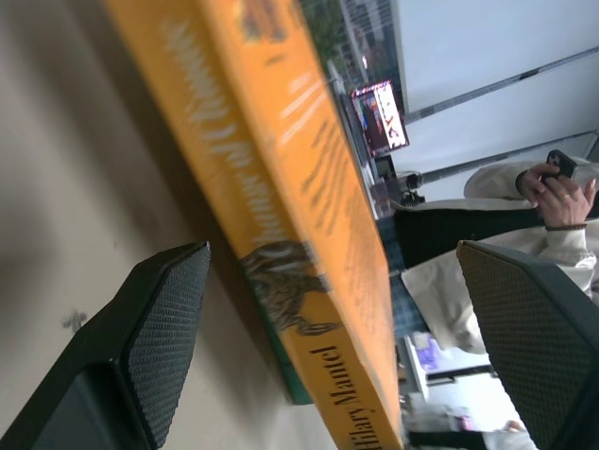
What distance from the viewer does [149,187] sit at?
14.8 cm

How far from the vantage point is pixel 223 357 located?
16.9 centimetres

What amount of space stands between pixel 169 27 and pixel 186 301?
0.233 ft

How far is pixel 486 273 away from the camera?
0.091m

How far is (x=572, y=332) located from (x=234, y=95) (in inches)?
3.68

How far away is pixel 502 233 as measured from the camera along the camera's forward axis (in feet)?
2.993

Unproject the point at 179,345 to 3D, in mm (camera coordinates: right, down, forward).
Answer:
(-26, 26, 79)

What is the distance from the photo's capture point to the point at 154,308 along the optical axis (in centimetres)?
6.8

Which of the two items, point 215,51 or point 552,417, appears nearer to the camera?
point 552,417

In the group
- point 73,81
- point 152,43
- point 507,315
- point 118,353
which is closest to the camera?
point 118,353

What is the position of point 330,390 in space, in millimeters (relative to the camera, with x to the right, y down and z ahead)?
(13, 70, 157)

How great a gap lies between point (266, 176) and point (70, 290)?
0.065m

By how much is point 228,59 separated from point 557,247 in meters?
0.921

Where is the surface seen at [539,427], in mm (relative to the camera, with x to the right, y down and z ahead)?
(45, 38, 69)

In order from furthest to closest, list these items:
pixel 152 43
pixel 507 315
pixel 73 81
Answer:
pixel 73 81
pixel 152 43
pixel 507 315

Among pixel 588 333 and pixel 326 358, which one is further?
pixel 326 358

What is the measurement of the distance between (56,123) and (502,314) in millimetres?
134

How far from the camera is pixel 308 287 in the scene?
13.5cm

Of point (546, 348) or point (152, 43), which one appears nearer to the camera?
point (546, 348)

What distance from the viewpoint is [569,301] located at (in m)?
0.066

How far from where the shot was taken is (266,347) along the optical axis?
8.43 inches

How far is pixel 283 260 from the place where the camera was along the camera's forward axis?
0.130 m
